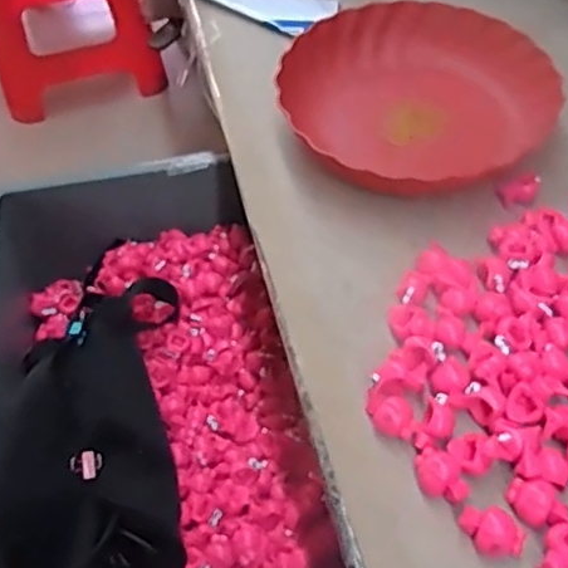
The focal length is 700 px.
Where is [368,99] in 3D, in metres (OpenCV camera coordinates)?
(0.083, -0.178, 0.673)

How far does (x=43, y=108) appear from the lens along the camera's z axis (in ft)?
6.043

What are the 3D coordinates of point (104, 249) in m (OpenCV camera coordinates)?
(-0.202, -0.040, 0.815)

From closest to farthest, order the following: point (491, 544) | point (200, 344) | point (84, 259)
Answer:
point (491, 544) < point (200, 344) < point (84, 259)

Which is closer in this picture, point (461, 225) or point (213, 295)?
point (461, 225)

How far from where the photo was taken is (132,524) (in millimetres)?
537

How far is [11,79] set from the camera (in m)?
1.825

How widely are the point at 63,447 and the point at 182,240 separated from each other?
0.314m

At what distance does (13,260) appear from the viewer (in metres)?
0.769

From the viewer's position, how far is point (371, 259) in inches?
21.77

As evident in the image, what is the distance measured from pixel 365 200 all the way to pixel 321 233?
2.30 inches

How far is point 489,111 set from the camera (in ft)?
2.070

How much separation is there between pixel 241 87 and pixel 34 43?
1.645 metres

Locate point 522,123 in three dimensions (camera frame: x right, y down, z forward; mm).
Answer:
(213, -143, 613)

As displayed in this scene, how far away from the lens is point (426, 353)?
1.533 feet

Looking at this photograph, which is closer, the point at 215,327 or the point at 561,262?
the point at 561,262

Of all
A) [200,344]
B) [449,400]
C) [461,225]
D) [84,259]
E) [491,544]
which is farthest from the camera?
[84,259]

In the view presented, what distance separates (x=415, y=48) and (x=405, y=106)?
66 mm

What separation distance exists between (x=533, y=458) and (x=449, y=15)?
0.441 m

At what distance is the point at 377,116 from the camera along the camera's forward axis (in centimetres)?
66.6

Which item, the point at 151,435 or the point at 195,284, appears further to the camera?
the point at 195,284

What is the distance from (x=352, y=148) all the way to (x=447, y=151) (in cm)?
8.8

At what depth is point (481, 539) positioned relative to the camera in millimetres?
399
